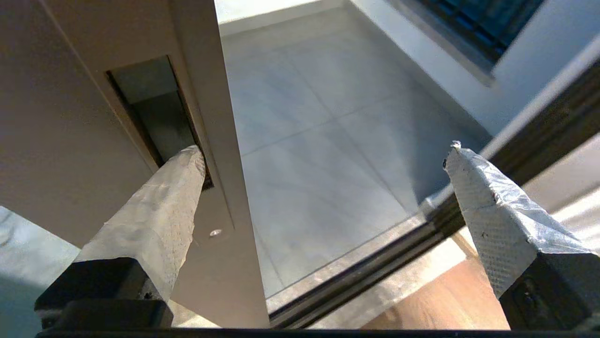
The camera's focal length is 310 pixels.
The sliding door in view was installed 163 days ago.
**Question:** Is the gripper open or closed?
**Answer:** Open

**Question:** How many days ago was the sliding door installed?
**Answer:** The sliding door was installed 163 days ago.

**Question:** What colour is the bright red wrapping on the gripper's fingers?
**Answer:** Silver

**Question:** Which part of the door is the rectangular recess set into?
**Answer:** The rectangular recess is set into the door's frame, near its edge.

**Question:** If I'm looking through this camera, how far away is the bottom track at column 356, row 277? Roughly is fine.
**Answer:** 108 cm

